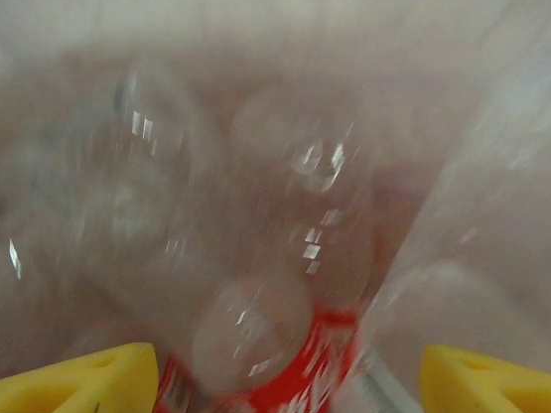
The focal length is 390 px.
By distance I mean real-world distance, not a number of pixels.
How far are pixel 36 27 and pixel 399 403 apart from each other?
0.550 ft

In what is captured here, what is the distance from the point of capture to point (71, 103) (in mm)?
168

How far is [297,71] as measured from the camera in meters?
0.168

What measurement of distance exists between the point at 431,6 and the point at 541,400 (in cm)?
11.0

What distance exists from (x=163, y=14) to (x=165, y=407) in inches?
7.20

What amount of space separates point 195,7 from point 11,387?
0.132 meters

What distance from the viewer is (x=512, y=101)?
0.123 metres

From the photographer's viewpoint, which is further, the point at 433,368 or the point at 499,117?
the point at 499,117

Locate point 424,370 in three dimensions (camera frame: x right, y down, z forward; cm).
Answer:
(3.5, 3.9, 8.9)

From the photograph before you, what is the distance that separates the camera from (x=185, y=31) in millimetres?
155

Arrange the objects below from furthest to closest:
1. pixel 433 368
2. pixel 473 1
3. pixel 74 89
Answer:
1. pixel 74 89
2. pixel 473 1
3. pixel 433 368

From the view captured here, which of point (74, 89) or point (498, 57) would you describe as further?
point (74, 89)

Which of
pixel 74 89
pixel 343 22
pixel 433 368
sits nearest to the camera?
pixel 433 368

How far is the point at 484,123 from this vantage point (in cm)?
13.5

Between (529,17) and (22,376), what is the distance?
14.8 cm

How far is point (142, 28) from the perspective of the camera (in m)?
0.149

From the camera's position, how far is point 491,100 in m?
0.128

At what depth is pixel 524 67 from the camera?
0.115 m

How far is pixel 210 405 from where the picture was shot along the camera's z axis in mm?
209

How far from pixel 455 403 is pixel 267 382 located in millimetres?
106

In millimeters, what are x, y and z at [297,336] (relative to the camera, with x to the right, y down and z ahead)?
(10, 58, 171)

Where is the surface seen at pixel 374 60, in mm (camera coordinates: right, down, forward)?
(37, -55, 146)

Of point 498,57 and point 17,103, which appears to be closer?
point 498,57
